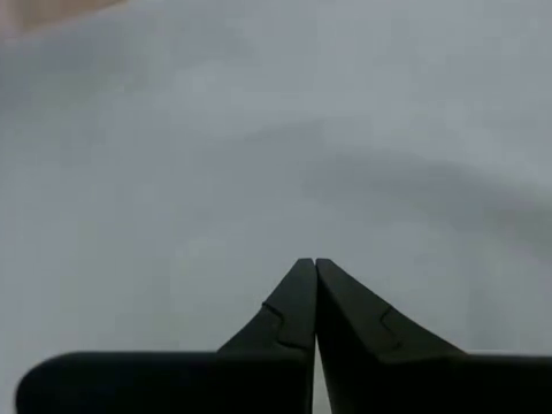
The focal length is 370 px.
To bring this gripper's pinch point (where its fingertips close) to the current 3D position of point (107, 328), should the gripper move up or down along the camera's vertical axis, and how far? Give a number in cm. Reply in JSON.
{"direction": "down", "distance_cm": 3.5}

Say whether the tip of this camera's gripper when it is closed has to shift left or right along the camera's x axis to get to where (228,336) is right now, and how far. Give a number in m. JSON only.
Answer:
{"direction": "left", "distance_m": 0.032}

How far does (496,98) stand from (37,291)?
230mm

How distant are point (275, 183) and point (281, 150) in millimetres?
17

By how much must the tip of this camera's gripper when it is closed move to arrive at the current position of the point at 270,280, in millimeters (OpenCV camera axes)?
(-15, 11, 45)

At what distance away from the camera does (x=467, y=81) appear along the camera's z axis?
163mm

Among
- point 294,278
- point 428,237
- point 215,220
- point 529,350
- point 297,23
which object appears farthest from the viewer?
point 297,23

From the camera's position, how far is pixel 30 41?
0.262 metres

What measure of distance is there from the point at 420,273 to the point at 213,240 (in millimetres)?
88

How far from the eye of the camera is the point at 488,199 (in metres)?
0.143

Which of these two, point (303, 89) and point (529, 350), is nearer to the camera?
point (529, 350)

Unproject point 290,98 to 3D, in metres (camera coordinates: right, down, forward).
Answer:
(0.007, -0.054, 0.185)

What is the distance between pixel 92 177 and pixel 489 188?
0.191 m

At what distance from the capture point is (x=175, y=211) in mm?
179

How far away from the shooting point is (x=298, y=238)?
15.7 cm

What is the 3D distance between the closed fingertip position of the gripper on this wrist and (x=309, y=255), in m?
0.045

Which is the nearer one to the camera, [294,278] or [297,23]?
[294,278]

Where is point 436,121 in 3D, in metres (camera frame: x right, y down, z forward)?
(0.070, -0.037, 0.160)

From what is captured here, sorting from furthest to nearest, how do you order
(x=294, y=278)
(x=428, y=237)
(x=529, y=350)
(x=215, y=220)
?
(x=215, y=220) > (x=428, y=237) > (x=529, y=350) > (x=294, y=278)

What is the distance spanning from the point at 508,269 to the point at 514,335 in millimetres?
23

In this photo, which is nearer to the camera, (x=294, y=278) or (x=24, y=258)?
(x=294, y=278)

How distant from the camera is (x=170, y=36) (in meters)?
0.226

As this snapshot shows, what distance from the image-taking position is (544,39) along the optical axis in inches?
6.33

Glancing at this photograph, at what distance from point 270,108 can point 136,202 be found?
0.082 m

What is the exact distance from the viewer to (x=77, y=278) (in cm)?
17.9

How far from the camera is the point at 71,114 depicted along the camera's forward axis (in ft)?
0.733

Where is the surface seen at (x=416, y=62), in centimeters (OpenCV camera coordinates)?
(6.7, -6.8, 17.4)
